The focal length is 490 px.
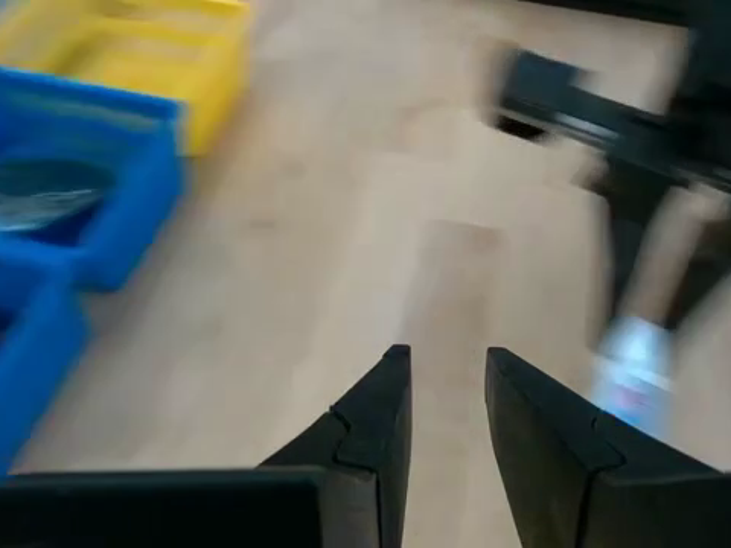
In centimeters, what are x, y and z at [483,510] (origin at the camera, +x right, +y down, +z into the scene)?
(5.5, 11.0, 22.3)

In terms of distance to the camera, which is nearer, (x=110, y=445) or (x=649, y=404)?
(x=649, y=404)

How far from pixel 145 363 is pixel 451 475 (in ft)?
0.555

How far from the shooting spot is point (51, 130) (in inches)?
13.30

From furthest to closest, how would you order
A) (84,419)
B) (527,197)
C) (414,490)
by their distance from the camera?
(527,197)
(84,419)
(414,490)

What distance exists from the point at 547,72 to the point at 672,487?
16.6cm

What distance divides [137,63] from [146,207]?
0.176m

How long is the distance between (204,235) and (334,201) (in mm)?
84

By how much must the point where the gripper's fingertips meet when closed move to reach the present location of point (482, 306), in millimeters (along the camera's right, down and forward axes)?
(50, -1, 173)

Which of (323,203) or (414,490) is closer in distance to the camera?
(414,490)

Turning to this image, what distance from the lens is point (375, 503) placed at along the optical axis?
0.057 meters

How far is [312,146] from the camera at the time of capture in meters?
0.355

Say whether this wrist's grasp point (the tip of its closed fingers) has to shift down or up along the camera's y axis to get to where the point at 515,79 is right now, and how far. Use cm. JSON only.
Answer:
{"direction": "up", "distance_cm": 9.0}

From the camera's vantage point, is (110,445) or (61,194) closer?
(110,445)

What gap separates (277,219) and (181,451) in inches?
5.77

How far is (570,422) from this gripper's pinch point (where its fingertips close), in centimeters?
4.2

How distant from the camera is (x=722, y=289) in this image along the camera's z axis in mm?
178

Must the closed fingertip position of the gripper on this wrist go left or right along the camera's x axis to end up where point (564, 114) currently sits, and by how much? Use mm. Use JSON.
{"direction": "right", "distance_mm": 54}

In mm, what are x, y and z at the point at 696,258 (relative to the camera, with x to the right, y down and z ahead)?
(128, -6, 181)

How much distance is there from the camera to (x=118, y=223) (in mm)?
261

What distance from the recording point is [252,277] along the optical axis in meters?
0.296

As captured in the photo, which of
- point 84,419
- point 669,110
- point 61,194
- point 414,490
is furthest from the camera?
point 61,194

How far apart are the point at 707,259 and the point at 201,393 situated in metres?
0.238

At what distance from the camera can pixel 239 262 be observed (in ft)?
0.994

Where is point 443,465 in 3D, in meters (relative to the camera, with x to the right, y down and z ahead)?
(0.038, 0.092, 0.235)

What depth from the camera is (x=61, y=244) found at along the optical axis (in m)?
0.265

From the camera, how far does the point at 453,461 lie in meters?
0.235
